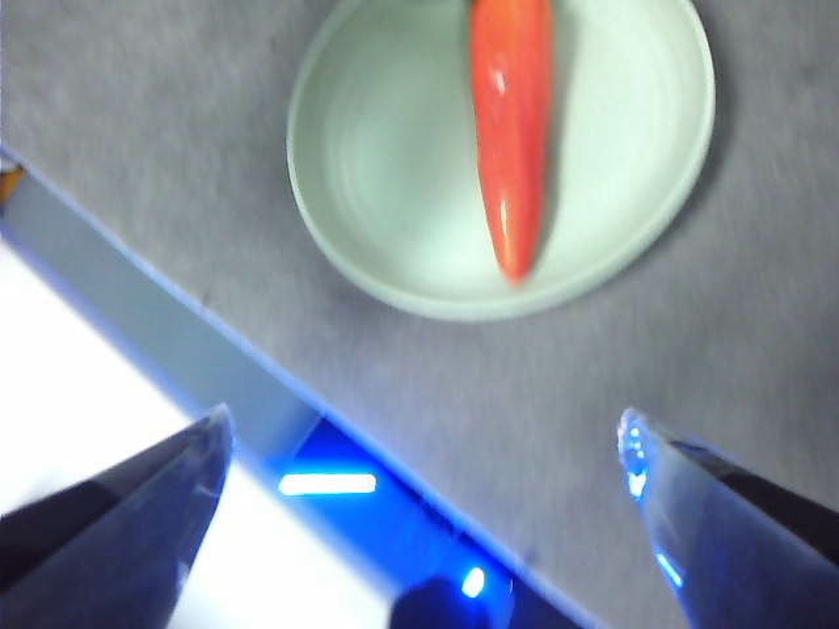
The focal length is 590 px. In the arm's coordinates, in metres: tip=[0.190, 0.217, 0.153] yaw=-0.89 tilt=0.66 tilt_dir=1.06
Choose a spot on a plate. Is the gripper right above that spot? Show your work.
Plate: pixel (383, 169)
Spot straight below the gripper: (514, 442)
Offset right in the picture ≈ -0.065 m
Offset up in the picture ≈ 0.141 m
Picture right, in the arm's axes = (cos(yaw), sin(yaw)) = (cos(-0.89), sin(-0.89)) = (0.629, -0.777)
Picture up, in the arm's axes = (-sin(yaw), cos(yaw)) = (0.777, 0.629)
Move = offset right · picture right + offset up · picture up = -0.065 · (0.629, -0.777) + 0.141 · (0.777, 0.629) = (0.069, 0.139) m
Target = tip + move = (0.190, 0.217) + (0.069, 0.139) = (0.259, 0.356) m
Length of the move = √(0.069² + 0.139²) = 0.155 m
Lined up (within 0.02 m)? 0.155 ≥ 0.02, so no
